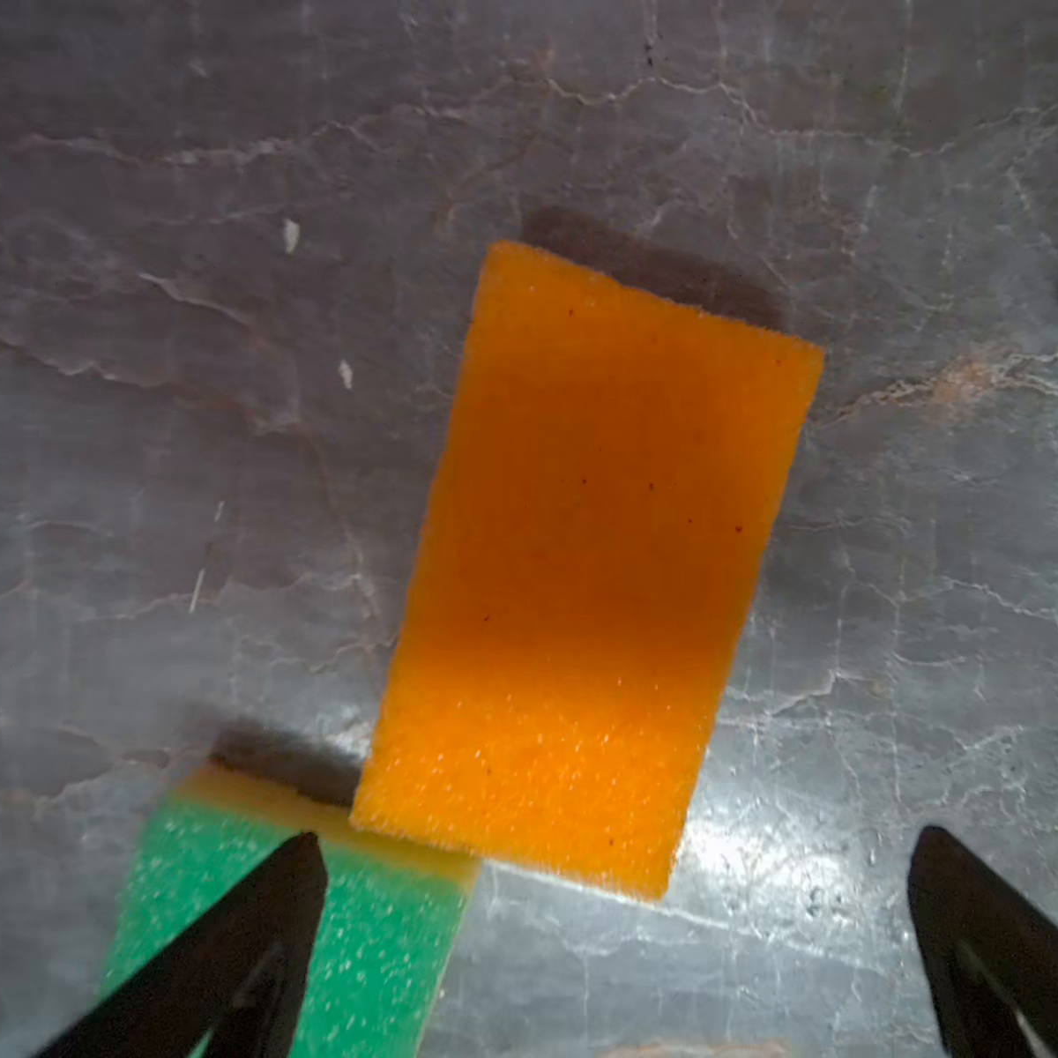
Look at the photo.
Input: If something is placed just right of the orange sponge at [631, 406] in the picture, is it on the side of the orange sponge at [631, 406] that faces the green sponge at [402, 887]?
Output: no
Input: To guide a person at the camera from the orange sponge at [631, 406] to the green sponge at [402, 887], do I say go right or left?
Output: left
